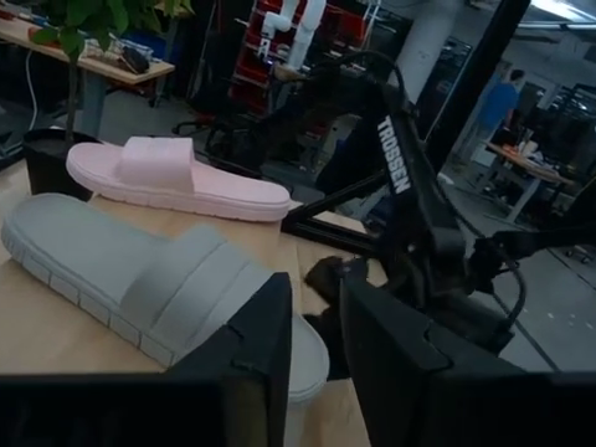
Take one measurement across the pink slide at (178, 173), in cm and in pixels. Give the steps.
True span ≈ 24.6 cm
Edge pixels: (69, 157), (285, 189)
Span in the image = sqrt((285 - 69)^2 + (189 - 157)^2) = 218 px
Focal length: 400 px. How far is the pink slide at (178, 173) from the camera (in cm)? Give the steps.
Depth = focal length * true span / span in the image = 400 * 24.6 / 218 = 45.1 cm
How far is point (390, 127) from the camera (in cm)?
48.3
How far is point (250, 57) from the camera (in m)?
4.434
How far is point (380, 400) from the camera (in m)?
0.076
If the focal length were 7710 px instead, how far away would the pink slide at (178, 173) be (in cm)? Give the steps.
Depth = focal length * true span / span in the image = 7710 * 24.6 / 218 = 870.0 cm
